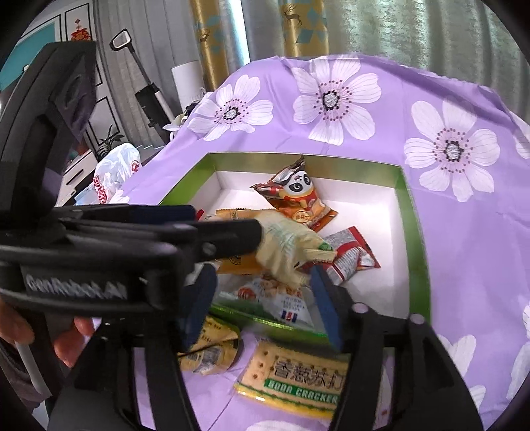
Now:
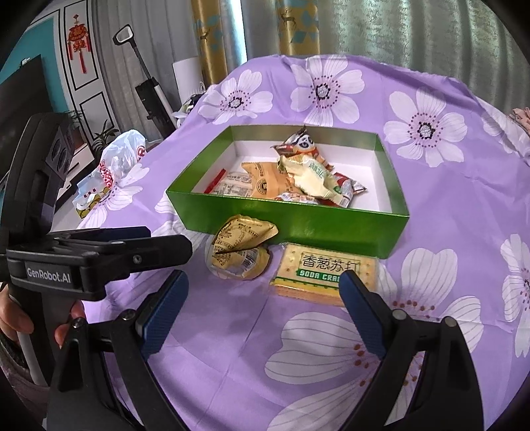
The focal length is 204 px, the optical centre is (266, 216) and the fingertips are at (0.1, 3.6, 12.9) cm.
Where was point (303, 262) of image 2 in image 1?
[276, 370]
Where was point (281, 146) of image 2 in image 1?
[265, 186]
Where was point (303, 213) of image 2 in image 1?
[273, 329]
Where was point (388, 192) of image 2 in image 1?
[408, 260]
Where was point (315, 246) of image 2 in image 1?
[296, 346]
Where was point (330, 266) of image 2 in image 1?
[309, 378]
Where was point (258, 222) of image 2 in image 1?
[217, 322]
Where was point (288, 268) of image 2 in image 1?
[255, 374]
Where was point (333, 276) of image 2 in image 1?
[310, 392]
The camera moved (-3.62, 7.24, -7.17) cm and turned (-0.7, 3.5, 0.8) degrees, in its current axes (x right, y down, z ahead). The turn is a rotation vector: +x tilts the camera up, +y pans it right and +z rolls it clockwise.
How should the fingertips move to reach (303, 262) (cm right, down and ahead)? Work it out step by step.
Same point in image 1: (276, 370)
Lens distortion: too large to triangulate
Depth by eye: about 20.0 cm
Right of the camera: about 3.8 cm
Down from the camera: about 4.6 cm
Offset = (right, down, depth) - fingertips = (3.8, 4.6, 20.0) - (0.1, 3.6, 12.9) = (3.7, 1.0, 7.1) cm
Between the fingers? no
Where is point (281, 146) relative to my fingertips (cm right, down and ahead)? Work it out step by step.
Same point in image 1: (265, 186)
Lens distortion: too large to triangulate
Depth by eye: about 28.9 cm
Right of the camera: about 2.3 cm
Down from the camera: about -10.5 cm
Offset = (right, down, depth) - fingertips = (2.3, -10.5, 28.9) - (0.1, 3.6, 12.9) = (2.2, -14.1, 16.0) cm
Between the fingers? no
